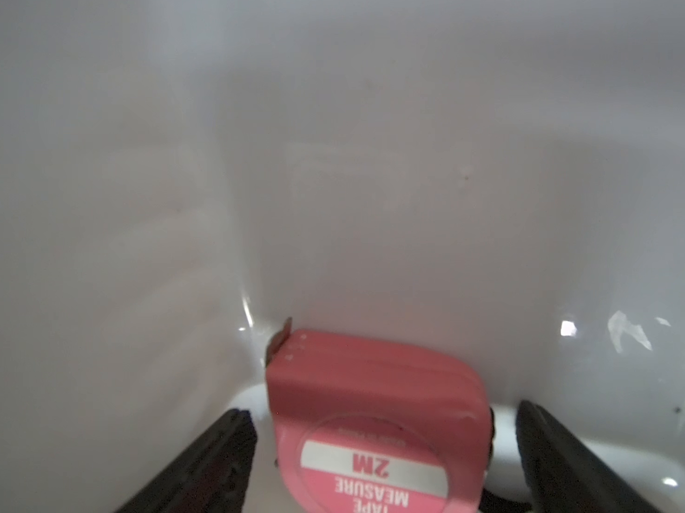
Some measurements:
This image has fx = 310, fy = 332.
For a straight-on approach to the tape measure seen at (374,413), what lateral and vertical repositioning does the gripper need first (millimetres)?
3 millimetres left, 17 millimetres up
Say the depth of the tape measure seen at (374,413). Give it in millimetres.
79 millimetres
